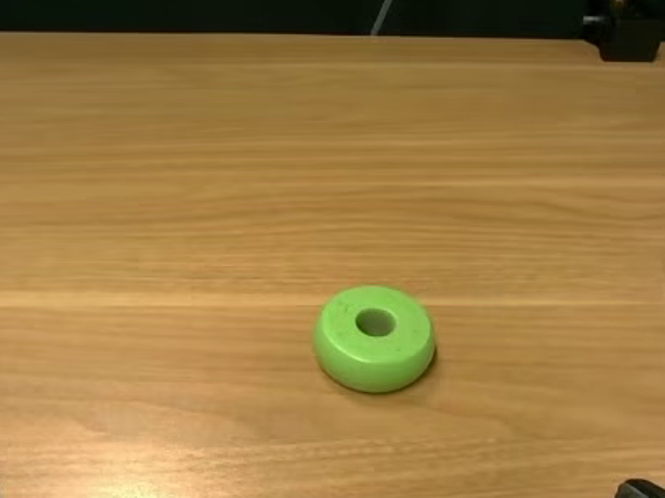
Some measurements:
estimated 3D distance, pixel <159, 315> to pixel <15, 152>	191 millimetres
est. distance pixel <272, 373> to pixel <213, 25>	415 millimetres
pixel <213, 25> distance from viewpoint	591 millimetres
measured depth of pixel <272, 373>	274 millimetres
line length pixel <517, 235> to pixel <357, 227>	89 millimetres
